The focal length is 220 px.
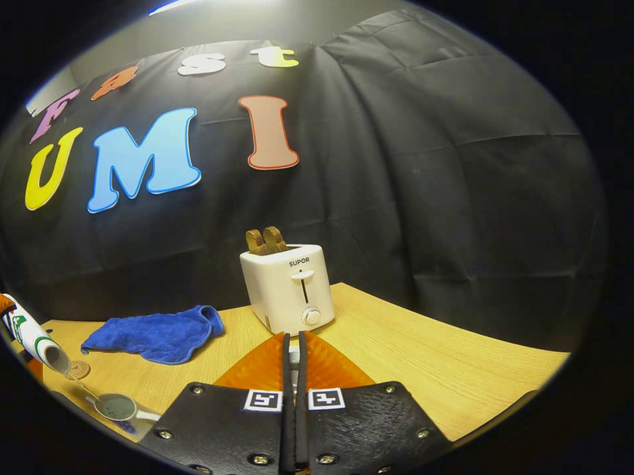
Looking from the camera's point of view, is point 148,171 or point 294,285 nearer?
point 294,285

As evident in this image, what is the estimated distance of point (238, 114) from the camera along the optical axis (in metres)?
0.533

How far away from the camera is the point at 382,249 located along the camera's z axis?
58.8 centimetres

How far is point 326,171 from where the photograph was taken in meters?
0.662

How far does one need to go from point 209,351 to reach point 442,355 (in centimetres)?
37.7

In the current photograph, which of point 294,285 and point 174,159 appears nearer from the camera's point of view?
point 294,285

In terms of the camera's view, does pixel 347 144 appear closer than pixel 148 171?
No

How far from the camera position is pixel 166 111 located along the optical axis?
0.418 meters

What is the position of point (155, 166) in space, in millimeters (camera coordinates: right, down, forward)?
(-431, -229, 420)

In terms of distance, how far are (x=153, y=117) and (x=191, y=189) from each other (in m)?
0.334

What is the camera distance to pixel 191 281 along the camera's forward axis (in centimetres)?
48.1

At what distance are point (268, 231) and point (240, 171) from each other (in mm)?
256

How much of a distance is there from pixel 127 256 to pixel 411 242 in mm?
759

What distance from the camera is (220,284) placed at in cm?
52.1

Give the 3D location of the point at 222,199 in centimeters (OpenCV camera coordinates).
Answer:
(-25.4, -12.0, 52.2)

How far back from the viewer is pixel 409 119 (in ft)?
1.439

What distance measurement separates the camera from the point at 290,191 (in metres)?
0.620

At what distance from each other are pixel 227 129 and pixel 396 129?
0.489m

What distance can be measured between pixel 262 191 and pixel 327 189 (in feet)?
0.692

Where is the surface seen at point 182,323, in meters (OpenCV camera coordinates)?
(-0.289, 0.217, 0.358)

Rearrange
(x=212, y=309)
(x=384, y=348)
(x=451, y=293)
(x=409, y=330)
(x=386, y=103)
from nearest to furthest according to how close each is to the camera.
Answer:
(x=384, y=348), (x=409, y=330), (x=212, y=309), (x=451, y=293), (x=386, y=103)

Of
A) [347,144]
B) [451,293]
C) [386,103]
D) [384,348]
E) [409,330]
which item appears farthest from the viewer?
[347,144]

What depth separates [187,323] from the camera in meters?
0.360
